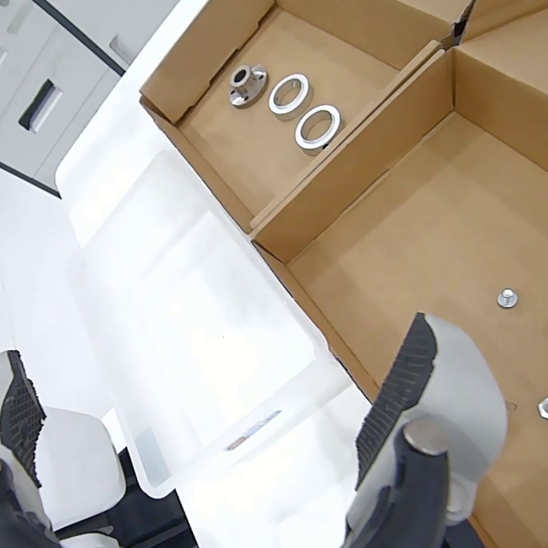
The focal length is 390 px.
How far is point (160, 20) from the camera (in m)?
0.86
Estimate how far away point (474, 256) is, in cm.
29.6
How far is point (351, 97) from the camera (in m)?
0.40
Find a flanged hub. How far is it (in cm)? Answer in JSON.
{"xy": [240, 85], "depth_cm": 47.7}
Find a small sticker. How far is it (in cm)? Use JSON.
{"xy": [252, 429], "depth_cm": 32.5}
